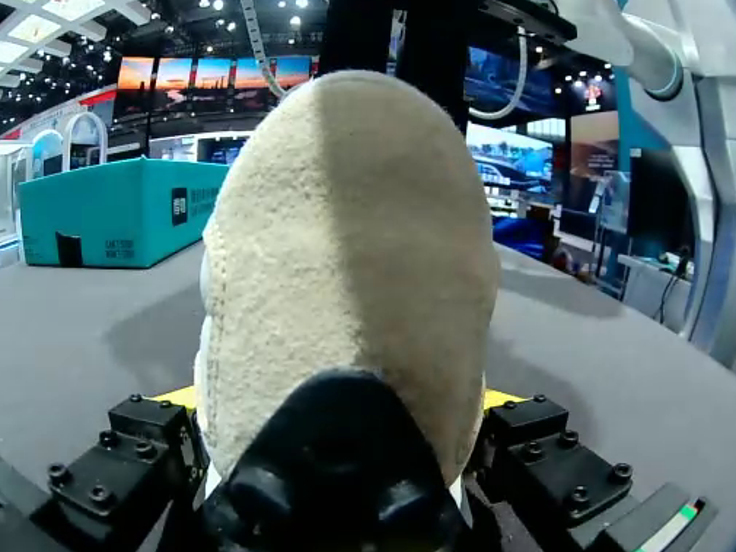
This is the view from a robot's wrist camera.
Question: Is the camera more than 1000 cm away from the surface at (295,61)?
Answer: No.

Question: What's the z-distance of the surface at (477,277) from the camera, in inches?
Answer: 2.7 in.

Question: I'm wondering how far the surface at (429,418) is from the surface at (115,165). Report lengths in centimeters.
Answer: 41.5 cm.

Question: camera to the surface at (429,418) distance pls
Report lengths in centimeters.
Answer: 6.3 cm.

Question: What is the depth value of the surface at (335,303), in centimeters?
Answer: 6.0 cm.

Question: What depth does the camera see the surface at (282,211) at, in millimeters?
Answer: 60 mm.

